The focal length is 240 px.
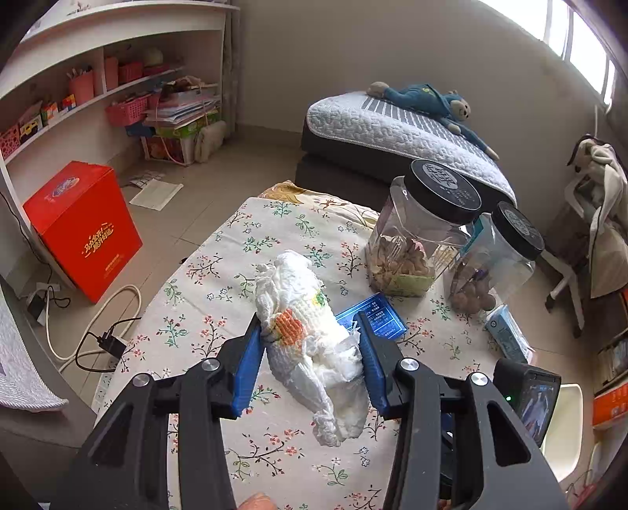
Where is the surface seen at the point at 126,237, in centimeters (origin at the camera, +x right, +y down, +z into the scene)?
(-52.9, -6.5, 55.6)

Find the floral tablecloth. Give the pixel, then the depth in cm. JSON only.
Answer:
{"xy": [220, 283], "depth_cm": 29.9}

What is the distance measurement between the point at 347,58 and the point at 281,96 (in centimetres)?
37.0

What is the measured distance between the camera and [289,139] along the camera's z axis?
110.3 centimetres

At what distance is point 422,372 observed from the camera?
0.07m

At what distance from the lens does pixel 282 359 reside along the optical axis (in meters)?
0.09

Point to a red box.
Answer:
(82, 227)

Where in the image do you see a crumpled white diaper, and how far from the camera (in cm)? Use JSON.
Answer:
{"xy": [309, 337], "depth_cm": 9.2}

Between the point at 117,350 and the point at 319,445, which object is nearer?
the point at 319,445

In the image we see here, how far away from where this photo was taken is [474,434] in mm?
42

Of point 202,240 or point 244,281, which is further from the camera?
point 202,240

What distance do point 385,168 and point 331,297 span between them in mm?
363

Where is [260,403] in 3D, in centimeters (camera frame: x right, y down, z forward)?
(-5.0, 14.6, 21.2)

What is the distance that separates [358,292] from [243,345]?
0.802 feet

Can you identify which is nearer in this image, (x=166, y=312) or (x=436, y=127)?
(x=166, y=312)

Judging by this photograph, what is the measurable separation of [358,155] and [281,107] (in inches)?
29.17

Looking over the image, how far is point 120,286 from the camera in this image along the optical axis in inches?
20.93

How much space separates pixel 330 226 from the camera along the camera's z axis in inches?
14.78

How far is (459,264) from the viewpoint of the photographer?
31.0cm

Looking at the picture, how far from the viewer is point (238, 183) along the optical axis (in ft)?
2.94
